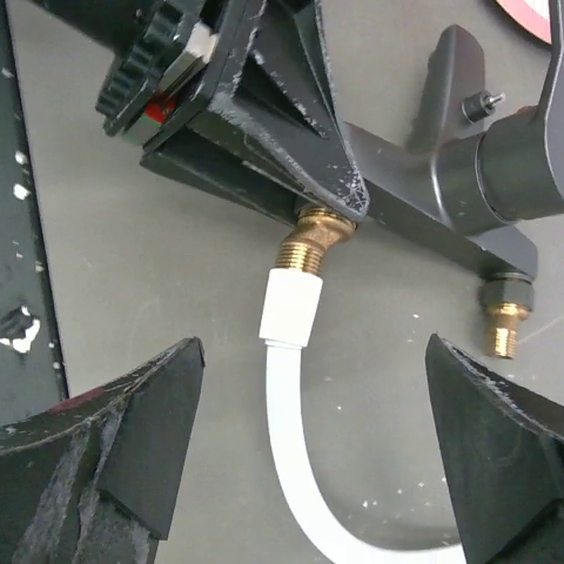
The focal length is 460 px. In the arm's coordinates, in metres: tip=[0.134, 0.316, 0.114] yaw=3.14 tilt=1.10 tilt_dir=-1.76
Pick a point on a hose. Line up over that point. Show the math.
Hose: at (286, 413)
Spot straight below the gripper: (288, 352)
Gap right in the picture ~ 0.001 m
Gap up in the picture ~ -0.023 m
Picture right, in the arm's axes = (cos(yaw), sin(yaw)) = (cos(3.14), sin(3.14)) = (-1.000, 0.002)
Picture up, in the arm's axes = (-sin(yaw), cos(yaw)) = (-0.002, -1.000)
Move = gap right * picture right + gap up * picture up = 0.001 * (-1.000, 0.002) + (-0.023) * (-0.002, -1.000) = (-0.001, 0.023) m
Target = tip + move = (0.134, 0.316) + (-0.001, 0.023) = (0.133, 0.339) m
Distance to move = sqrt((-0.001)**2 + 0.023**2) = 0.023 m
Already lined up (within 0.02 m)? 0.023 >= 0.02, so no
